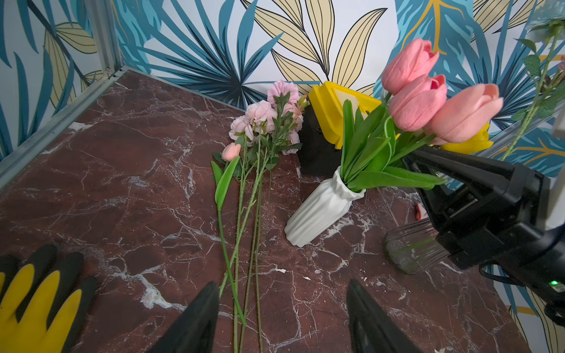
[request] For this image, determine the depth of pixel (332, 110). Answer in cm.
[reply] Estimated at 43.5cm.
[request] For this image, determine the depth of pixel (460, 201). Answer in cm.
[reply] Estimated at 18.7cm.
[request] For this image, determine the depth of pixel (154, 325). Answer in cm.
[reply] Estimated at 25.8cm.
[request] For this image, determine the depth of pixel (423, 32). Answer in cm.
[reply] Estimated at 48.5cm.
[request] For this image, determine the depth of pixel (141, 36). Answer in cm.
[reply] Estimated at 47.8cm.
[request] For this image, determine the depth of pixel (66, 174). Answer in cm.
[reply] Estimated at 31.3cm.
